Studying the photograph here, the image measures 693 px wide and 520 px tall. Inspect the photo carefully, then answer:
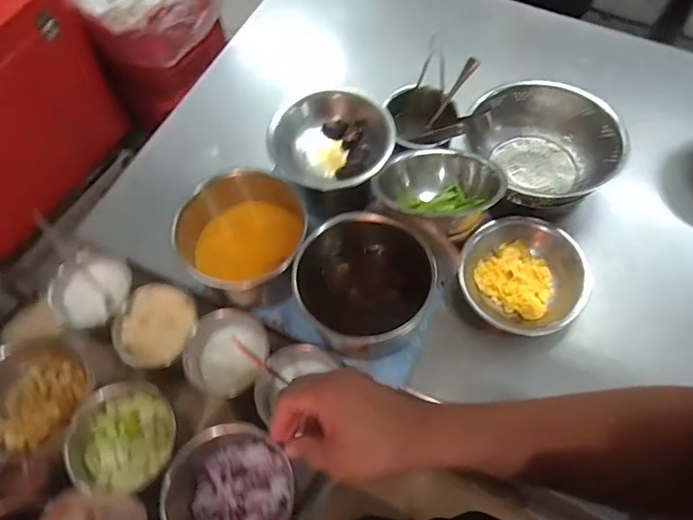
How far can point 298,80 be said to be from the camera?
108.1cm

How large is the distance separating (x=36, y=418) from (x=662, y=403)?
79.2cm

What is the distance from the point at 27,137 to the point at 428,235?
4.978ft

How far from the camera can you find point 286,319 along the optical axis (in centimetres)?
71.0

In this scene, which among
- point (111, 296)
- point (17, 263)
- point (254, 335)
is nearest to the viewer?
point (254, 335)

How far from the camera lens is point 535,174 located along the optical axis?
78.4cm

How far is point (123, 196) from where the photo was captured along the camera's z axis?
0.83 m

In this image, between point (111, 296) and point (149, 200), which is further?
point (149, 200)

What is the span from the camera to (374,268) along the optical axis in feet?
2.30

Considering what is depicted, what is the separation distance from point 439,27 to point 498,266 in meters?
0.60

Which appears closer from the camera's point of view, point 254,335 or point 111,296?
point 254,335

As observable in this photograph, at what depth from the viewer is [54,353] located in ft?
2.51

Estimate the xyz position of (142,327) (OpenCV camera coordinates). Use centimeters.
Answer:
(-29.6, 10.0, 73.9)

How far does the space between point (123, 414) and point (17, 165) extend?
1.26m

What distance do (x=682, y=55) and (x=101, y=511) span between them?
43.46 inches

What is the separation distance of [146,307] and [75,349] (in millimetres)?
116

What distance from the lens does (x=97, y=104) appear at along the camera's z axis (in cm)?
169.7

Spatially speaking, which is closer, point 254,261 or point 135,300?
point 135,300

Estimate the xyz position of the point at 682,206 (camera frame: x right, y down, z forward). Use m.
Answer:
(0.531, -0.084, 0.771)

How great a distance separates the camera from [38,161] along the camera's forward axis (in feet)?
5.46

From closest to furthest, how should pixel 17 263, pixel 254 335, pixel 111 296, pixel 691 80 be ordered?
pixel 254 335 < pixel 111 296 < pixel 691 80 < pixel 17 263

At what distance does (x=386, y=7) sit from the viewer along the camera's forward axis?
3.470 ft

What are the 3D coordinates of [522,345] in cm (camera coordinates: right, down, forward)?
(24.4, 11.9, 67.8)
